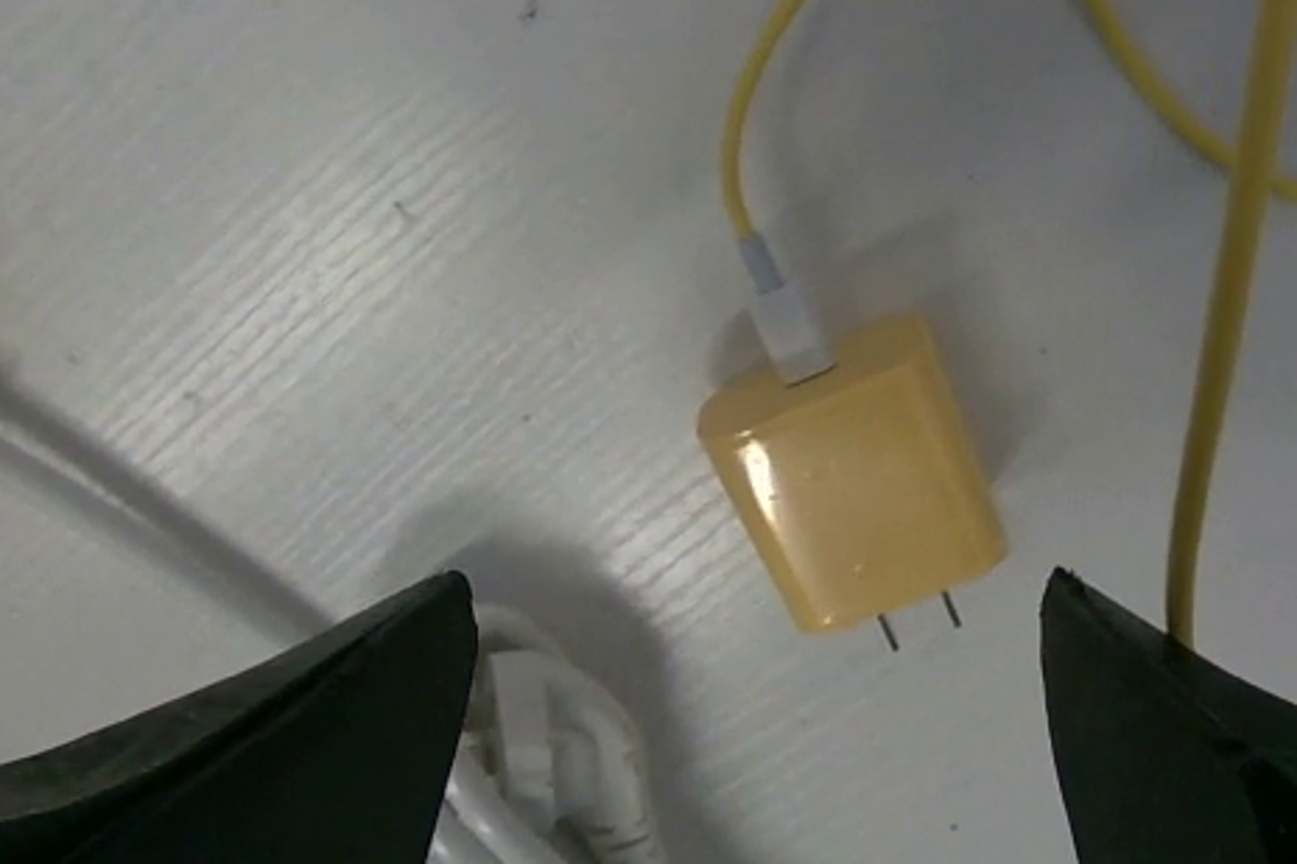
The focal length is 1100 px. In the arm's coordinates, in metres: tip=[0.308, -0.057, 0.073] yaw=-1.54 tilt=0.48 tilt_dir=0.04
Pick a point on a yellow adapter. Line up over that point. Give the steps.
Yellow adapter: at (853, 476)
Going straight down, the gripper lands at: (763, 492)
Error right in the picture ≈ 0.015 m
Error up in the picture ≈ 0.004 m
Picture right, in the arm's axes = (cos(yaw), sin(yaw)) = (cos(-1.54), sin(-1.54)) = (0.031, -1.000)
Picture up, in the arm's axes = (-sin(yaw), cos(yaw)) = (1.000, 0.031)
Move = error right × picture right + error up × picture up = 0.015 × (0.031, -1.000) + 0.004 × (1.000, 0.031) = (0.004, -0.015) m
Target = tip + move = (0.308, -0.057) + (0.004, -0.015) = (0.312, -0.072) m
Length of the move = √(0.004² + (-0.015)²) = 0.016 m
Lined up before the move (within 0.02 m)? 0.016 < 0.02, so yes
